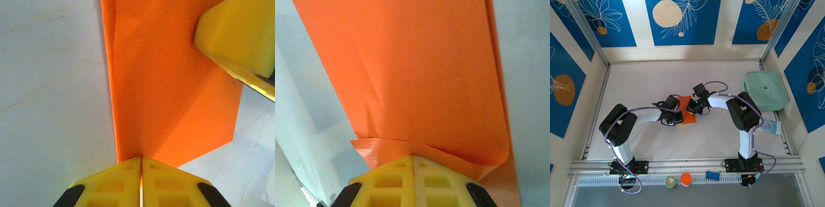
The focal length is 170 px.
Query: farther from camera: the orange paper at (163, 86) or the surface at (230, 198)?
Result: Farther: the surface at (230, 198)
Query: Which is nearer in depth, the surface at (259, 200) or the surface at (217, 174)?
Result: The surface at (217, 174) is nearer the lens.
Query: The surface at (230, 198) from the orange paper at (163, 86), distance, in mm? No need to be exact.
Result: I'd say 164 mm.
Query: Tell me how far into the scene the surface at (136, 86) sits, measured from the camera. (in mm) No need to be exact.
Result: 77 mm or so.
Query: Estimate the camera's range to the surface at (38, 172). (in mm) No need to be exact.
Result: The surface at (38, 172) sits about 67 mm away.
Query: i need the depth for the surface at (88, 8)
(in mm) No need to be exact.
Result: 57 mm or so.
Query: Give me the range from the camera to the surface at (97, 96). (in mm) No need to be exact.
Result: About 69 mm from the camera.
